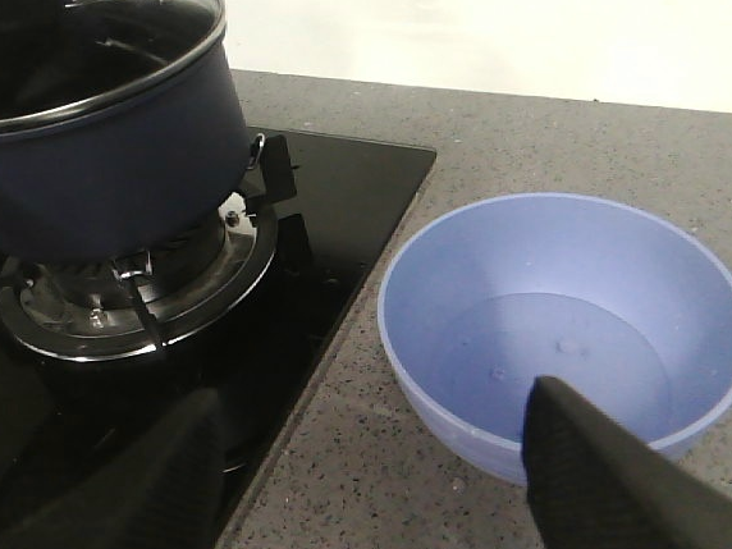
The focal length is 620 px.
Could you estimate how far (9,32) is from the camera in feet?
0.946

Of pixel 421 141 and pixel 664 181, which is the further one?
pixel 421 141

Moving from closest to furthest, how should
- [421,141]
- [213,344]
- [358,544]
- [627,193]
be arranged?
1. [358,544]
2. [213,344]
3. [627,193]
4. [421,141]

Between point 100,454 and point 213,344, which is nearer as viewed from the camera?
point 100,454

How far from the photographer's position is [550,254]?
0.319 metres

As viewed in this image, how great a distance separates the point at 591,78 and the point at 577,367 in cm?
28.7

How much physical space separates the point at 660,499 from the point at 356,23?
0.533 m

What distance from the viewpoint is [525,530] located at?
0.875ft

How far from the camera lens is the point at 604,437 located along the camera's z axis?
0.090m

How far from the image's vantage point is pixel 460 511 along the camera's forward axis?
27.6 cm

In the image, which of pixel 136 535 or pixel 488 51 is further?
pixel 488 51

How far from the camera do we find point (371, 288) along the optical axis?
1.250 ft

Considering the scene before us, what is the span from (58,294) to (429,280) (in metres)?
0.225

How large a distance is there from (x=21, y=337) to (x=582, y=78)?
1.441 feet

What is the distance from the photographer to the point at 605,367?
30.5cm

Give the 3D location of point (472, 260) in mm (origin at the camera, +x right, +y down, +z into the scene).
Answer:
(55, -7, 319)

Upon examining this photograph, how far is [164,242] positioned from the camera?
0.329 metres

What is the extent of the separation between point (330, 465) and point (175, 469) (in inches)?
8.65

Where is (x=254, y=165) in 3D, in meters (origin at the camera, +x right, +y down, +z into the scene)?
(-0.070, -0.068, 0.393)

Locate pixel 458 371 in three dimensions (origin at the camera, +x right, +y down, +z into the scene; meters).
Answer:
(0.046, 0.048, 0.310)

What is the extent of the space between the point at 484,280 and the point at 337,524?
0.451 feet

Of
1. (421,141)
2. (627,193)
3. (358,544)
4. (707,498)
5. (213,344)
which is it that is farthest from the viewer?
(421,141)

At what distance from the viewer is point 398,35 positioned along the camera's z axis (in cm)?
53.7
